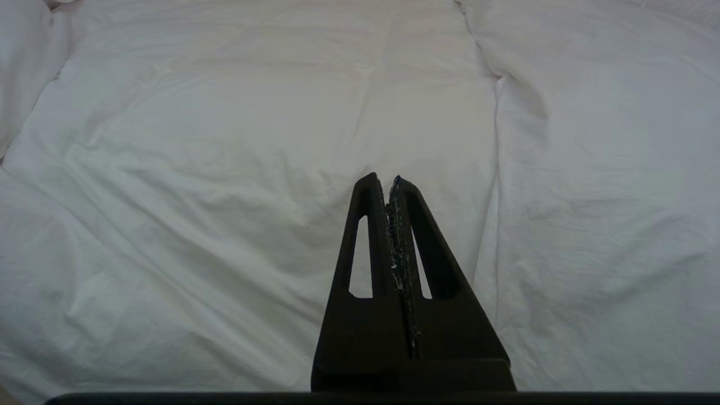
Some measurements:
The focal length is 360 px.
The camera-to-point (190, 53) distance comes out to 614mm.
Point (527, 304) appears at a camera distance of 375mm.
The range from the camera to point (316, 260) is 436mm.
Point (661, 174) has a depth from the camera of 348mm.
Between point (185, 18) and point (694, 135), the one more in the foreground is point (694, 135).
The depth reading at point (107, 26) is 752mm.
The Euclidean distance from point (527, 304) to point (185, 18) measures 916mm.
